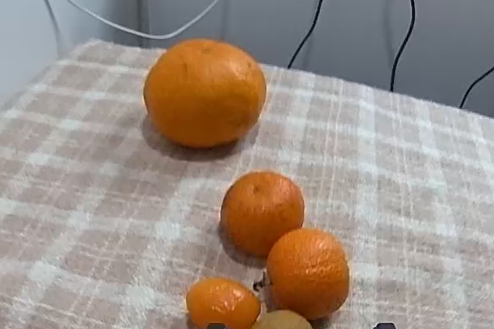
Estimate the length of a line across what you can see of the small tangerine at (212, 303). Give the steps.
Actual size ≈ 2.9 cm
Opposite edges: (185, 296), (259, 317)
Size in the image = sqrt((259 - 185)^2 + (317 - 296)^2) = 77 px
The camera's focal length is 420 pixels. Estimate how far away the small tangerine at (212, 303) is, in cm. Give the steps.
Distance = focal length * actual size / size in the image = 420 * 2.9 / 77 = 15.8 cm
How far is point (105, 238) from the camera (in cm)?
18.4
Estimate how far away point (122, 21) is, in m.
0.426
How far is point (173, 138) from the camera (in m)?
0.227
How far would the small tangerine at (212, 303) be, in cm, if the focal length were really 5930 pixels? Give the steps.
Distance = focal length * actual size / size in the image = 5930 * 2.9 / 77 = 223.3 cm
